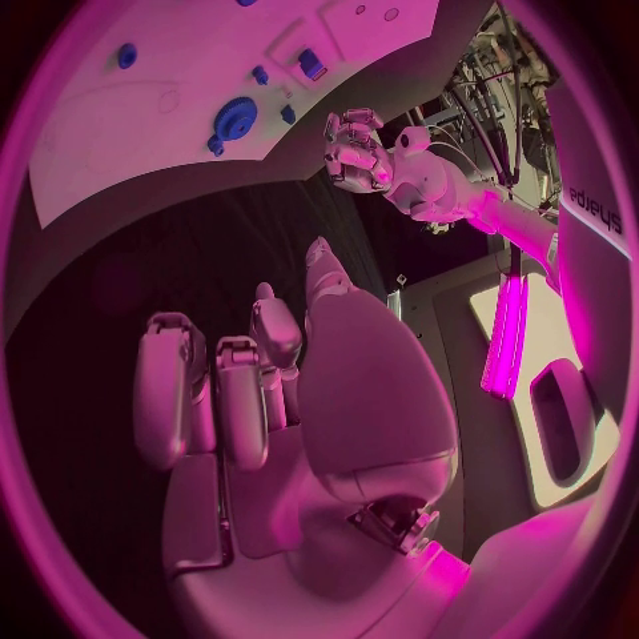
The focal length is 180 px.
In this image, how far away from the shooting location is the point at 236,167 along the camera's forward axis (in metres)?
0.299

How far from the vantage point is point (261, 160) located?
339 mm

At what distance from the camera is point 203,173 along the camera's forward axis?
0.796 feet

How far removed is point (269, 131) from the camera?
251mm

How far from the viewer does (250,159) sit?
0.981ft

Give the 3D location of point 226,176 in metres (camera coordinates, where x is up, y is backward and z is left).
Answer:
(0.241, -0.307, 0.186)

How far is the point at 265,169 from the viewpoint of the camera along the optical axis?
0.397 meters

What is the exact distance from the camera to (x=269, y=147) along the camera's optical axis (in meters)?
0.302

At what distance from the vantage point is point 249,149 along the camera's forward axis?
0.267 metres

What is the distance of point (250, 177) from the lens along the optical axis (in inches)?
15.14
